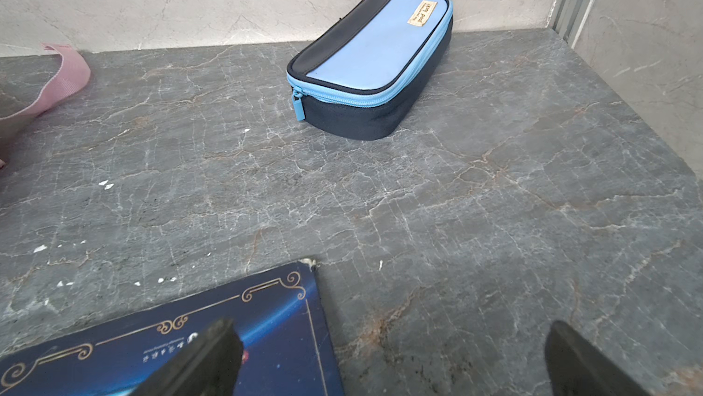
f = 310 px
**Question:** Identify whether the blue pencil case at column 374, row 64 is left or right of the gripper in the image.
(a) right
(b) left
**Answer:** b

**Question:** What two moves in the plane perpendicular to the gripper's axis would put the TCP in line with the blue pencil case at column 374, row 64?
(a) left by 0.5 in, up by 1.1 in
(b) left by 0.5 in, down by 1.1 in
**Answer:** a

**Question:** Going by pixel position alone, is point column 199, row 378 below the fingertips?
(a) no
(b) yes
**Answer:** b

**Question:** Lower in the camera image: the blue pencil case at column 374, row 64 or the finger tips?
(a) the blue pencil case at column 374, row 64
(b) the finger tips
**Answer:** b

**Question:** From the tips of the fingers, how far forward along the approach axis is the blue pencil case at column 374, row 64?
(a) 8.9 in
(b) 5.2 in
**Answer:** a

